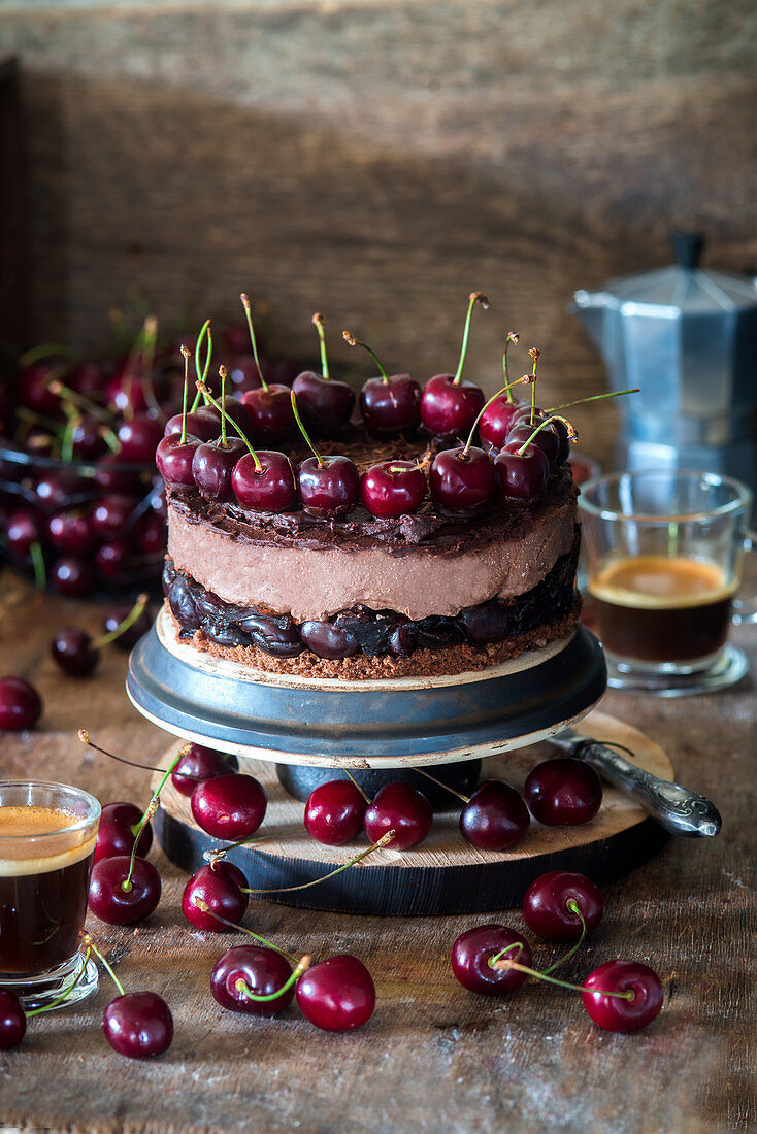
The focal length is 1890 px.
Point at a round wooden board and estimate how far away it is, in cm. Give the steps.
Pixel: (439, 855)
Edges: (176, 864), (657, 828)
Apparent span = √((657 − 176)² + (864 − 828)²) = 482 px
Actual span ≈ 18.7 cm
Distance from the camera = focal length × actual span / apparent span = 1890 × 18.7 / 482 = 73.3 cm
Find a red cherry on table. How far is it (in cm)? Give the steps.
Pixel: (483, 956)
Edges: (451, 962), (530, 955)
Apparent span = √((530 − 451)² + (962 − 955)²) = 79 px
Actual span ≈ 2.8 cm
Distance from the camera = focal length × actual span / apparent span = 1890 × 2.8 / 79 = 67.0 cm
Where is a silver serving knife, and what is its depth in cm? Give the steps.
Pixel: (645, 787)
Edges: (558, 735), (718, 830)
Apparent span = √((718 − 558)² + (830 − 735)²) = 186 px
Actual span ≈ 7.4 cm
Distance from the camera = focal length × actual span / apparent span = 1890 × 7.4 / 186 = 75.2 cm
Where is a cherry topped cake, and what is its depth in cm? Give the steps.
Pixel: (368, 522)
Edges: (170, 514), (576, 532)
Apparent span = √((576 − 170)² + (532 − 514)²) = 406 px
Actual span ≈ 15.2 cm
Distance from the camera = focal length × actual span / apparent span = 1890 × 15.2 / 406 = 70.8 cm
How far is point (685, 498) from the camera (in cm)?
99.2
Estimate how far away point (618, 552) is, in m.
0.958
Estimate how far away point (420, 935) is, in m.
0.714
